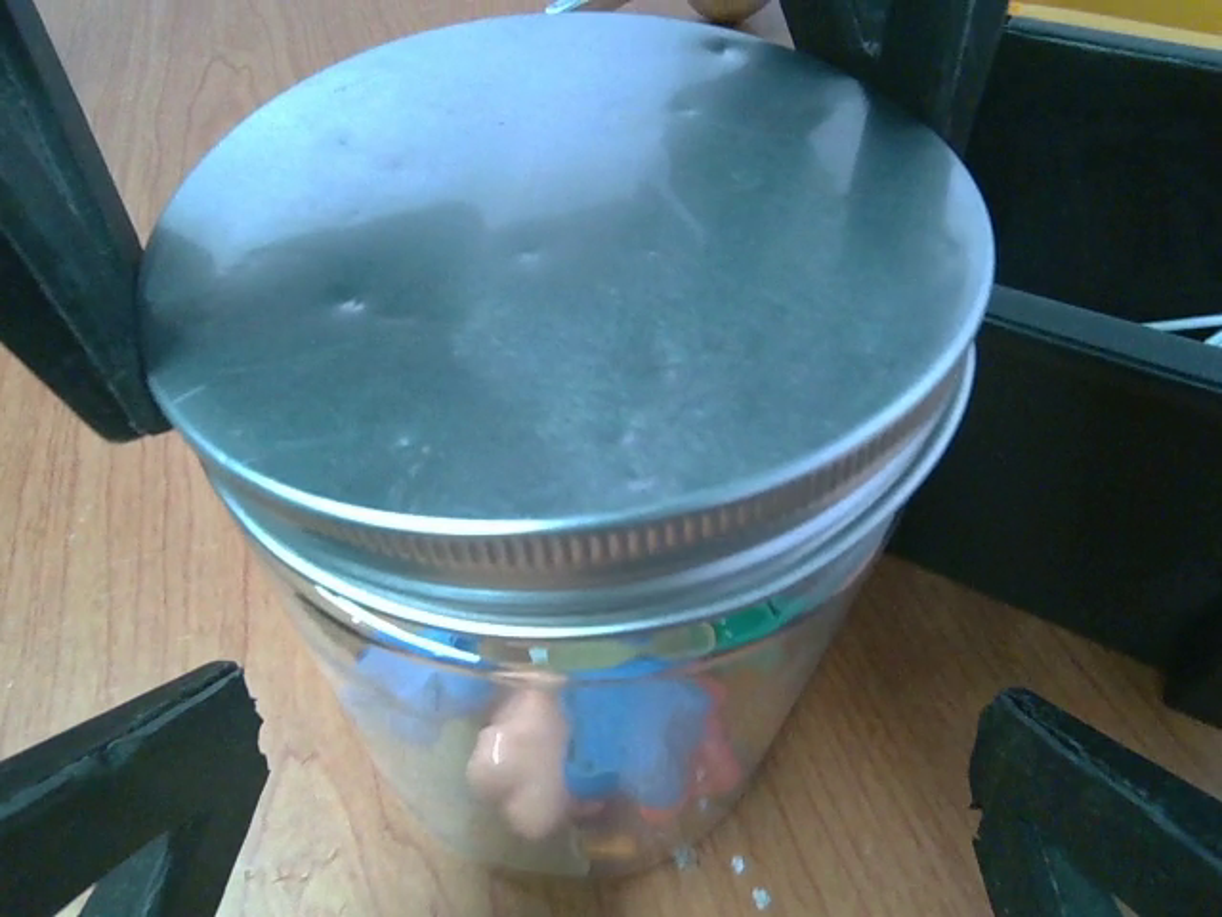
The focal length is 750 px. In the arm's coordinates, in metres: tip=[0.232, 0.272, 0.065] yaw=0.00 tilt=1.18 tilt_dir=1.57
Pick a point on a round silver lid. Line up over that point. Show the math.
Round silver lid: at (571, 266)
Where the gripper would land: (620, 722)
Offset right in the picture ≈ -0.004 m
Offset up in the picture ≈ 0.019 m
Picture right, in the arm's axes = (cos(yaw), sin(yaw)) = (cos(0.00), sin(0.00)) = (1.000, 0.000)
Picture up, in the arm's axes = (-sin(yaw), cos(yaw)) = (0.000, 1.000)
Move = offset right · picture right + offset up · picture up = -0.004 · (1.000, 0.000) + 0.019 · (0.000, 1.000) = (-0.004, 0.019) m
Target = tip + move = (0.232, 0.272) + (-0.004, 0.019) = (0.228, 0.291) m
Length of the move = √((-0.004)² + 0.019²) = 0.019 m
Already lined up (within 0.02 m)? 0.019 < 0.02, so yes
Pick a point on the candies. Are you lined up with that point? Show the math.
Candies: at (592, 736)
Where the gripper would land: (620, 722)
Offset right in the picture ≈ -0.003 m
Offset up in the picture ≈ -0.007 m
Picture right, in the arm's axes = (cos(yaw), sin(yaw)) = (cos(0.00), sin(0.00)) = (1.000, 0.000)
Picture up, in the arm's axes = (-sin(yaw), cos(yaw)) = (0.000, 1.000)
Move = offset right · picture right + offset up · picture up = -0.003 · (1.000, 0.000) + (-0.007) · (0.000, 1.000) = (-0.003, -0.007) m
Target = tip + move = (0.232, 0.272) + (-0.003, -0.007) = (0.229, 0.265) m
Length of the move = √((-0.003)² + (-0.007)²) = 0.008 m
Lined up (within 0.02 m)? 0.008 < 0.02, so yes
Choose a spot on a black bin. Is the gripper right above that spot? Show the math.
Black bin: at (1070, 442)
Where the gripper would land: (620, 722)
Offset right in the picture ≈ 0.074 m
Offset up in the picture ≈ 0.046 m
Picture right, in the arm's axes = (cos(yaw), sin(yaw)) = (cos(0.00), sin(0.00)) = (1.000, 0.000)
Picture up, in the arm's axes = (-sin(yaw), cos(yaw)) = (0.000, 1.000)
Move = offset right · picture right + offset up · picture up = 0.074 · (1.000, 0.000) + 0.046 · (0.000, 1.000) = (0.074, 0.046) m
Target = tip + move = (0.232, 0.272) + (0.074, 0.046) = (0.306, 0.318) m
Length of the move = √(0.074² + 0.046²) = 0.087 m
Lined up (within 0.02 m)? 0.087 ≥ 0.02, so no
